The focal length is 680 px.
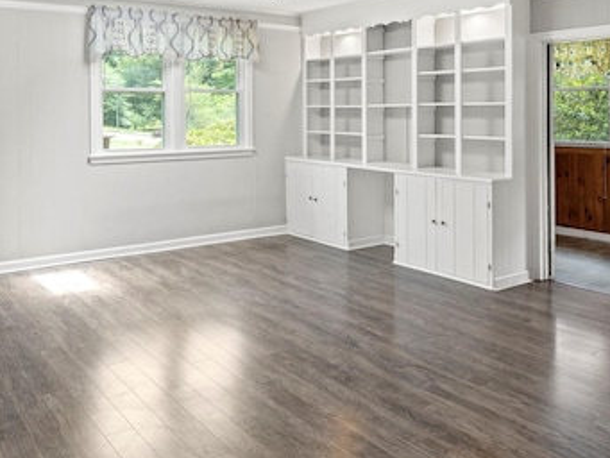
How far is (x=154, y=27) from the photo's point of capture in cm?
656

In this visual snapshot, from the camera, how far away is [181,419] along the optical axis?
10.6 feet

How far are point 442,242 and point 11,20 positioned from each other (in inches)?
168

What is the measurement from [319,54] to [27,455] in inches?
219

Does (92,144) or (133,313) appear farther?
(92,144)

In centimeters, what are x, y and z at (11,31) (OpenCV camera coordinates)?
(-261, -176, 581)

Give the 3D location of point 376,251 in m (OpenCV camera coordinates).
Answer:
(0.73, 0.22, 6.98)

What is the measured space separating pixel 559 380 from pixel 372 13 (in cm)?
422

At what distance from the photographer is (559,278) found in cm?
592

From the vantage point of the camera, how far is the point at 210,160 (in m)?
7.21

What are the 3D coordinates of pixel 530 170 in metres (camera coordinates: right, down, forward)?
(1.88, -0.50, 5.70)

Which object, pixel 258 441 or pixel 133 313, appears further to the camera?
pixel 133 313

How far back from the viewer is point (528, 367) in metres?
3.84

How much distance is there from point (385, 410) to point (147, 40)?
4623mm

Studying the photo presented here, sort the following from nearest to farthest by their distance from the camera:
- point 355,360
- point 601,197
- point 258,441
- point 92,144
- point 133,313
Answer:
point 258,441 < point 355,360 < point 133,313 < point 92,144 < point 601,197

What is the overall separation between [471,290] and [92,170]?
3670 mm

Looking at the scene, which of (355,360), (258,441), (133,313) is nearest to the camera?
(258,441)

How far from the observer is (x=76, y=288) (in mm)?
5464

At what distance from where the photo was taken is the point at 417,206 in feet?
20.0

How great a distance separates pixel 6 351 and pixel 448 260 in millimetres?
3519

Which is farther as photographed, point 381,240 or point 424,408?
point 381,240

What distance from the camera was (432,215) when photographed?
5955mm

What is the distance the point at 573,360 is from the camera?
396 cm
